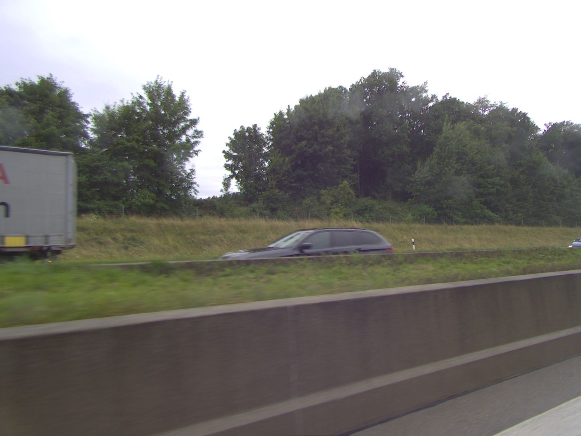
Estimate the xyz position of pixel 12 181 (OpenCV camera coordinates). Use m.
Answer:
(-8.76, -1.10, 11.98)

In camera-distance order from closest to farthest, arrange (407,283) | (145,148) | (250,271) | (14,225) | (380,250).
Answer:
(407,283), (250,271), (380,250), (14,225), (145,148)

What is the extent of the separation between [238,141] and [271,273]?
1749 inches

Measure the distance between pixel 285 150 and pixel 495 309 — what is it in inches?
1950

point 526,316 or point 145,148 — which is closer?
point 526,316

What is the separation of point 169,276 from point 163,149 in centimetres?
3360

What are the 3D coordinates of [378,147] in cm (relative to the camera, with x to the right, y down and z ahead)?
(1457, -1121, 5819)

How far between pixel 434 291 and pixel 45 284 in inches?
142

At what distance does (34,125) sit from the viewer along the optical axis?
31.5 m

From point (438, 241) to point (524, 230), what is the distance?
159 ft

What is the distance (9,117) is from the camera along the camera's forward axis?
32183 millimetres

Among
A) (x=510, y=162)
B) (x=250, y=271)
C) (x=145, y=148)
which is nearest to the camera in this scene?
(x=250, y=271)

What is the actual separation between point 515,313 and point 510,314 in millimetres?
71

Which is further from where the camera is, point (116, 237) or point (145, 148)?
point (145, 148)

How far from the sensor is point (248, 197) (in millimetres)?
46973

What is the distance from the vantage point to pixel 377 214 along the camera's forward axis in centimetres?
4864

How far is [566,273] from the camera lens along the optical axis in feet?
14.0

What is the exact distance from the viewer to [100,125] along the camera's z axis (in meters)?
34.0

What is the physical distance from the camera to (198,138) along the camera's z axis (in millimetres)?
38217

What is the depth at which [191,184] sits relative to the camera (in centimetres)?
3739

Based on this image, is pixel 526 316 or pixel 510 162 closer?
pixel 526 316

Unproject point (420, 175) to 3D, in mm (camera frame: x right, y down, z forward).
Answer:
(20107, -6330, 54061)

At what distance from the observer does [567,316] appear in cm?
401
